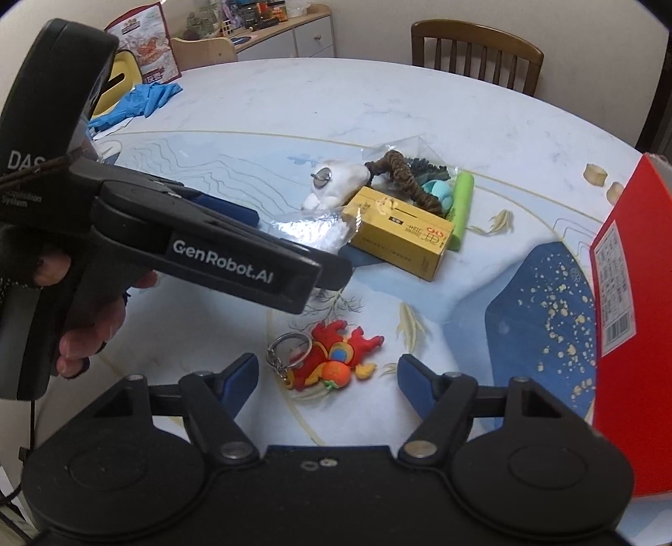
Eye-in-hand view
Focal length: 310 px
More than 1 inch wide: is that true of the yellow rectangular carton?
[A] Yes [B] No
A
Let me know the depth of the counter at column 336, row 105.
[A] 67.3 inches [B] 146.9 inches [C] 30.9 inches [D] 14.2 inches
D
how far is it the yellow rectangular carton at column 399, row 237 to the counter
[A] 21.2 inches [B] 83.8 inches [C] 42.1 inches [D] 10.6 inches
D
